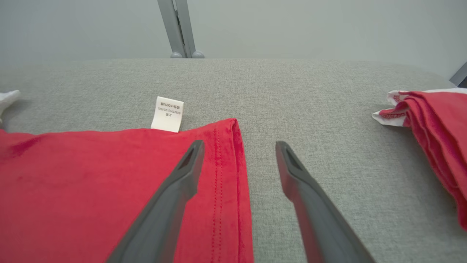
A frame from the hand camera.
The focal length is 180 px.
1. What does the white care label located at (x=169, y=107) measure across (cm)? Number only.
2.6
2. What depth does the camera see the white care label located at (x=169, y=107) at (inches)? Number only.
6.8
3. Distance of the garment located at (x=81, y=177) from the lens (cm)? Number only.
14.3
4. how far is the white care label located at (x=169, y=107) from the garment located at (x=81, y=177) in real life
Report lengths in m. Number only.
0.092
